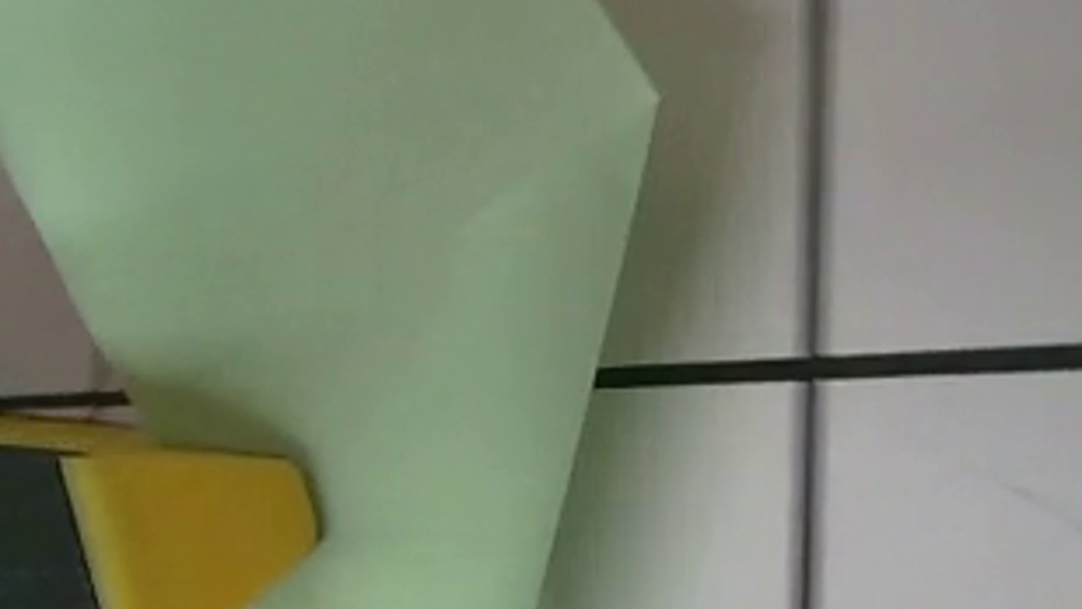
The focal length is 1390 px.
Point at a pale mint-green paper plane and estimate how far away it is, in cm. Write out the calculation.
Position in the image: (295, 75)
Endpoints: (120, 369), (649, 90)
Size in the image = √((649 - 120)² + (369 - 90)²) = 598 px
True size ≈ 9.4 cm
Depth = focal length × true size / size in the image = 1390 × 9.4 / 598 = 21.8 cm
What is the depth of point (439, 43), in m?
0.218
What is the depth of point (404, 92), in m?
0.218
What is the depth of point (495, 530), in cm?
21.8
